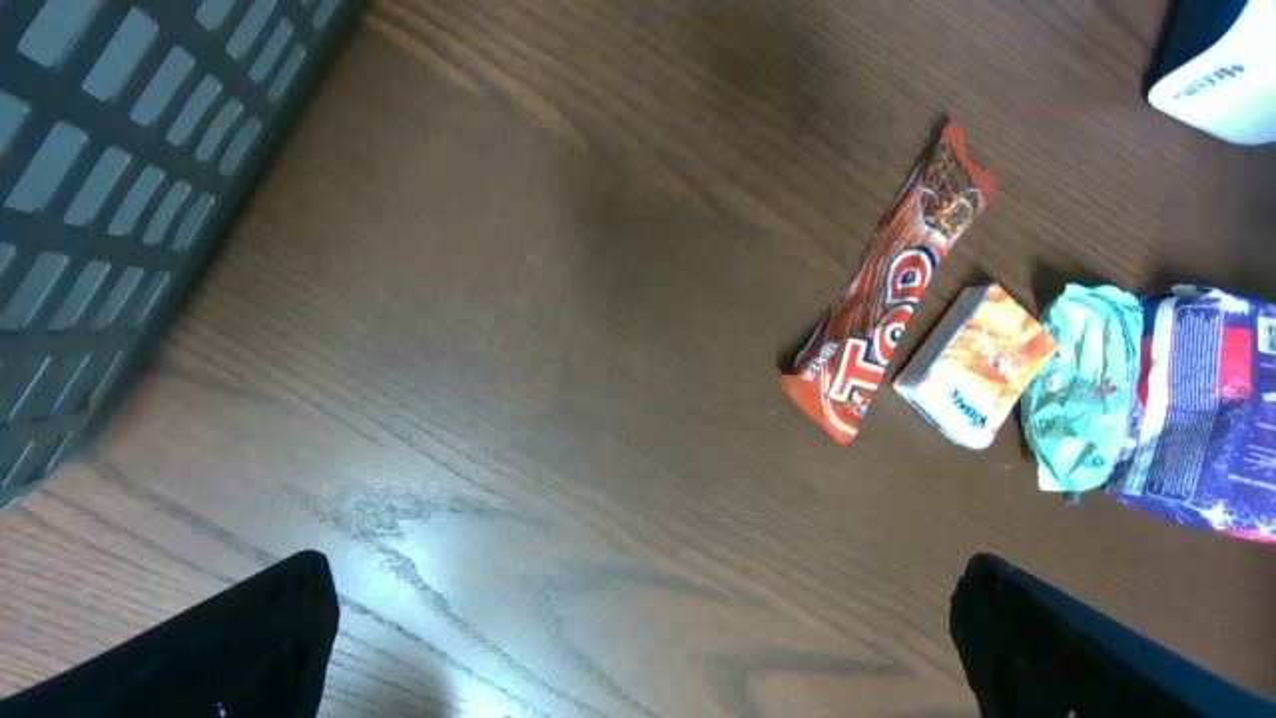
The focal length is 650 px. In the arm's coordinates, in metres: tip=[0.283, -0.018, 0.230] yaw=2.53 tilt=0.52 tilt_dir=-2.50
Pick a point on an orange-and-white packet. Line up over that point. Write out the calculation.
Orange-and-white packet: pixel (834, 377)
Going straight down, the gripper lands at: (557, 441)
Gap right in the picture ≈ 0.139 m
Gap up in the picture ≈ 0.034 m
Picture right, in the arm's axes = (cos(yaw), sin(yaw)) = (cos(2.53), sin(2.53)) = (-0.819, 0.574)
Picture up, in the arm's axes = (-sin(yaw), cos(yaw)) = (-0.574, -0.819)
Move = gap right × picture right + gap up × picture up = 0.139 × (-0.819, 0.574) + 0.034 × (-0.574, -0.819) = (-0.133, 0.052) m
Target = tip + move = (0.283, -0.018) + (-0.133, 0.052) = (0.150, 0.034) m
Length of the move = √((-0.133)² + 0.052²) = 0.143 m
Lined up to begin with (within 0.02 m)? 0.143 ≥ 0.02, so no
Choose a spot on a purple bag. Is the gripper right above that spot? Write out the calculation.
Purple bag: pixel (1193, 475)
Going straight down, the gripper lands at: (557, 441)
Gap right in the picture ≈ 0.313 m
Gap up in the picture ≈ -0.013 m
Picture right, in the arm's axes = (cos(yaw), sin(yaw)) = (cos(2.53), sin(2.53)) = (-0.819, 0.574)
Picture up, in the arm's axes = (-sin(yaw), cos(yaw)) = (-0.574, -0.819)
Move = gap right × picture right + gap up × picture up = 0.313 × (-0.819, 0.574) + (-0.013) × (-0.574, -0.819) = (-0.249, 0.190) m
Target = tip + move = (0.283, -0.018) + (-0.249, 0.190) = (0.034, 0.172) m
Length of the move = √((-0.249)² + 0.190²) = 0.313 m
Lined up (within 0.02 m)? 0.313 ≥ 0.02, so no
